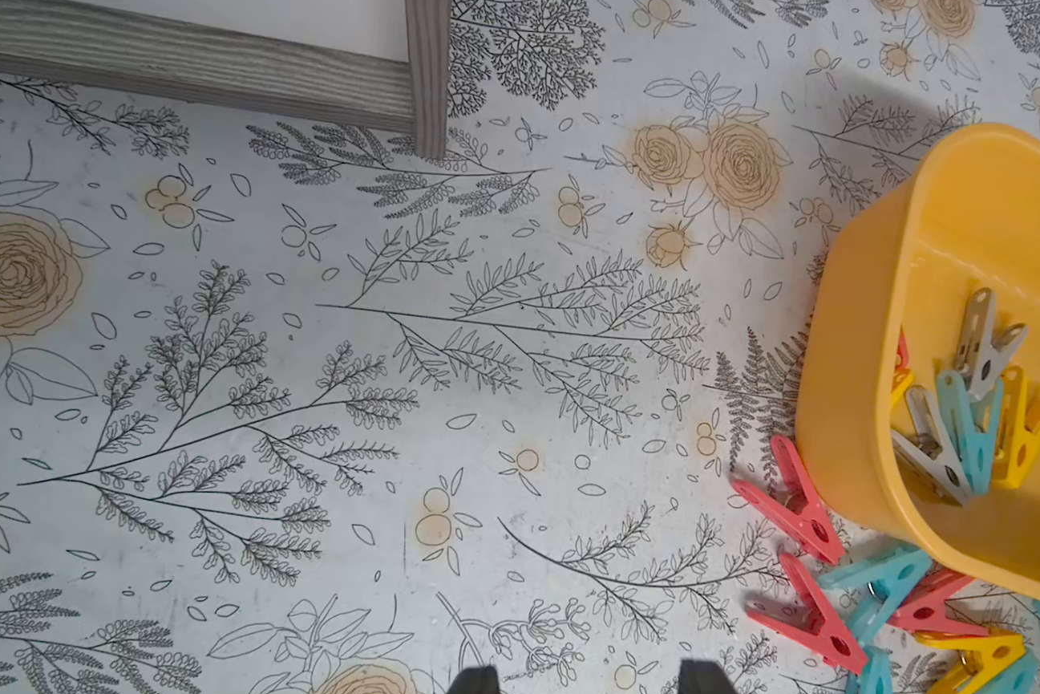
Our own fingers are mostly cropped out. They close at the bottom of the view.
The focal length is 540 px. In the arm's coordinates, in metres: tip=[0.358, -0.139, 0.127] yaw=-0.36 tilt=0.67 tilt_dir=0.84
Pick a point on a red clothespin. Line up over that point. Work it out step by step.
Red clothespin: pixel (805, 518)
Where the gripper would land: (494, 563)
Gap right in the image: about 0.129 m
Gap up in the image: about 0.013 m
Image right, in the arm's axes = (cos(yaw), sin(yaw)) = (cos(-0.36), sin(-0.36)) = (0.936, -0.352)
Image up, in the arm's axes = (-sin(yaw), cos(yaw)) = (0.352, 0.936)
Move = gap right * image right + gap up * image up = 0.129 * (0.936, -0.352) + 0.013 * (0.352, 0.936) = (0.125, -0.033) m
Target = tip + move = (0.358, -0.139) + (0.125, -0.033) = (0.483, -0.172) m
Distance to move = sqrt(0.125^2 + (-0.033)^2) = 0.129 m
Lined up to begin with (within 0.02 m)? 0.129 >= 0.02, so no
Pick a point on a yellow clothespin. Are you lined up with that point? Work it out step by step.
Yellow clothespin: pixel (1024, 431)
Where the gripper would land: (494, 563)
Gap right in the image: about 0.256 m
Gap up in the image: about 0.049 m
Image right, in the arm's axes = (cos(yaw), sin(yaw)) = (cos(-0.36), sin(-0.36)) = (0.936, -0.352)
Image up, in the arm's axes = (-sin(yaw), cos(yaw)) = (0.352, 0.936)
Move = gap right * image right + gap up * image up = 0.256 * (0.936, -0.352) + 0.049 * (0.352, 0.936) = (0.257, -0.044) m
Target = tip + move = (0.358, -0.139) + (0.257, -0.044) = (0.615, -0.183) m
Distance to move = sqrt(0.257^2 + (-0.044)^2) = 0.261 m
Lined up (within 0.02 m)? 0.261 >= 0.02, so no
